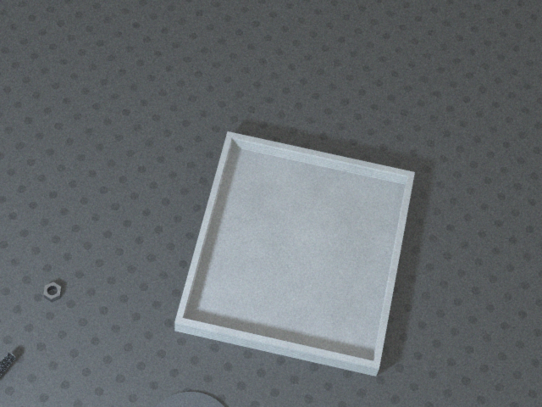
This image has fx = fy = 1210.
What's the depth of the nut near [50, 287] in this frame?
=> Depth: 1.19 metres.
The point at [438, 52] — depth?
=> I'd estimate 1.37 metres.
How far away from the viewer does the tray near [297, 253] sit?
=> 1.23 metres or so.
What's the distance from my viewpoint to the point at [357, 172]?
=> That's 1.28 metres.
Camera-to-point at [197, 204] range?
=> The depth is 1.25 metres.
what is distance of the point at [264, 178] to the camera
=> It's about 1.27 metres away.
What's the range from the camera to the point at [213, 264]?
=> It's about 1.22 metres away.
